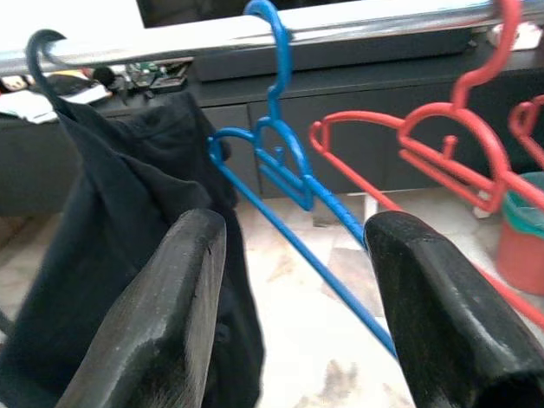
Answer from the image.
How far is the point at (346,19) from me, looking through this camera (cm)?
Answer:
21.7 cm
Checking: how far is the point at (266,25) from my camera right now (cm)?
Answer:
22.5 cm
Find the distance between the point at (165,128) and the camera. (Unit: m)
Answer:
0.318 m
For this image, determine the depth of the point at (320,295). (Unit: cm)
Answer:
103.5 cm
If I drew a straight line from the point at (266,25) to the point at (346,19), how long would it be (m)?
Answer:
0.051 m
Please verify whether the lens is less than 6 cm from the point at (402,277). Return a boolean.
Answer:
False
